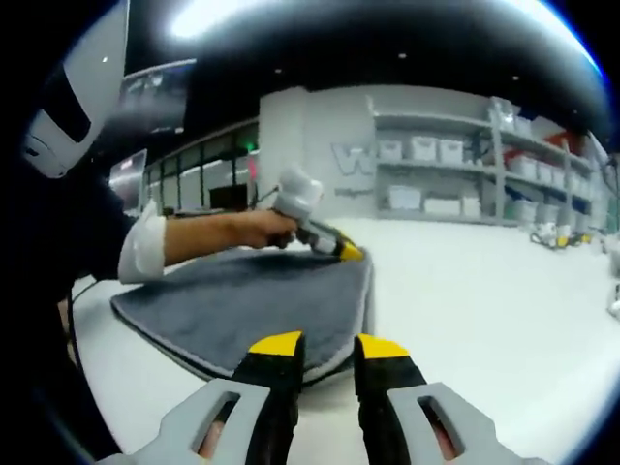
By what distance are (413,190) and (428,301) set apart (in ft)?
7.32

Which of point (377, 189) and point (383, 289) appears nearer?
point (383, 289)

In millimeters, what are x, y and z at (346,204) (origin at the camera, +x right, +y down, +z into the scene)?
(318, -510, 2818)

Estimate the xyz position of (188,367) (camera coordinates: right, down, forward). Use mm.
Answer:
(-119, 111, 127)

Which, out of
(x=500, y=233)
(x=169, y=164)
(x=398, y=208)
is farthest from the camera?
(x=169, y=164)

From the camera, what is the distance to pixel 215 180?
3.70m

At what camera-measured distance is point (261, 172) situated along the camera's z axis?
281.9cm

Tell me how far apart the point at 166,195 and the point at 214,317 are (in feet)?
18.82

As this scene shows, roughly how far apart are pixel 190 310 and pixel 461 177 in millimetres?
3057

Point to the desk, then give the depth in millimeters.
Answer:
(484, 300), 220 millimeters

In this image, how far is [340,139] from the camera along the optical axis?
2643 mm

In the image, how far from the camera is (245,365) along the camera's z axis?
7.2 cm

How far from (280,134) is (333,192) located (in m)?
1.17

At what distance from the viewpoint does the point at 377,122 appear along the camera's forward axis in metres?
2.11

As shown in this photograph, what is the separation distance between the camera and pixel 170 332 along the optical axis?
15.6 centimetres

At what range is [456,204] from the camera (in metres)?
2.07

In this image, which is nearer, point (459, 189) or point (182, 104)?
point (182, 104)

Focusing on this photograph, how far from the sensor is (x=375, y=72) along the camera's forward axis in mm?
2023

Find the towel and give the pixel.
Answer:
[252,305]
